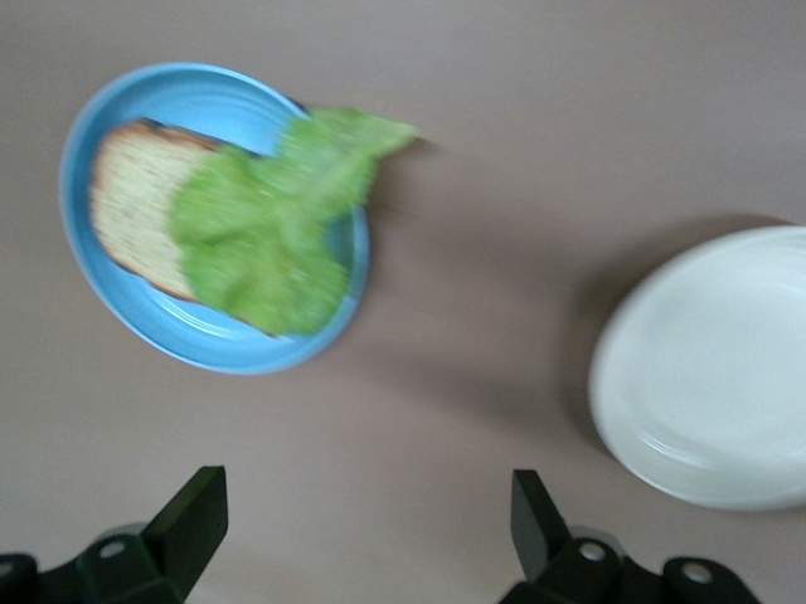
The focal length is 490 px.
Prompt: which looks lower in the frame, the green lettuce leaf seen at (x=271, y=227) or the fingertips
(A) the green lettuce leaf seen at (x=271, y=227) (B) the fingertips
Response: (B)

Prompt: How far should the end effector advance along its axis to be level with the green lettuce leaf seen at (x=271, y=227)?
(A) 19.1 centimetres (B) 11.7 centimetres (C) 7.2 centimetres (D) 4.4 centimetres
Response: (B)

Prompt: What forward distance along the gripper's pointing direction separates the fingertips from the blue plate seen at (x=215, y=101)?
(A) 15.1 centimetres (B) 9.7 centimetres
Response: (A)

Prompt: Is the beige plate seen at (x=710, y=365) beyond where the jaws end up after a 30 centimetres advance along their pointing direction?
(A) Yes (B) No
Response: (B)

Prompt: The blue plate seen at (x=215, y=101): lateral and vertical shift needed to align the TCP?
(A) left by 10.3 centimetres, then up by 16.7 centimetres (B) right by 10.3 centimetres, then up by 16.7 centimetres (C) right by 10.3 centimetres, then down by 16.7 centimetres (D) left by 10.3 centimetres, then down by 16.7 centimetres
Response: (A)

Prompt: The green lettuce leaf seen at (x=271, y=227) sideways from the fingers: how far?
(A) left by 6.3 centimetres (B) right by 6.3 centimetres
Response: (A)

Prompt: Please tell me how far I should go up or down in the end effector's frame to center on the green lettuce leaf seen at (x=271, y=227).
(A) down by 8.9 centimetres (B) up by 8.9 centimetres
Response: (B)

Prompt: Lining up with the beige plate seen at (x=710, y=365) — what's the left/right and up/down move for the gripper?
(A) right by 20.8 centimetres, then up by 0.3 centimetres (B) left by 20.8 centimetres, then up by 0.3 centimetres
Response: (A)

